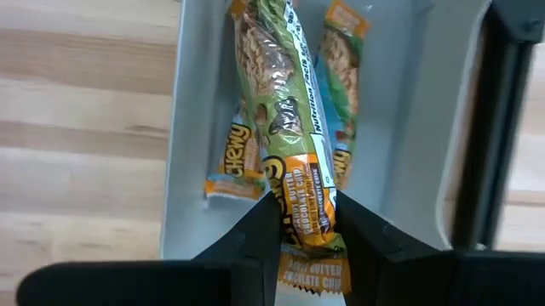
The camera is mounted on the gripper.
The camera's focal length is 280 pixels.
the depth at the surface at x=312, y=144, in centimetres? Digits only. 9.2
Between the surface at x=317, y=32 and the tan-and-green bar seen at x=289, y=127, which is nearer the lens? tan-and-green bar seen at x=289, y=127
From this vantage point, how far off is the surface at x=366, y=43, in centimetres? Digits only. 18.6
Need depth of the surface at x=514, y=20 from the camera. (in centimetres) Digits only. 17.4
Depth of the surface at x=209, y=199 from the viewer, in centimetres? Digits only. 19.0
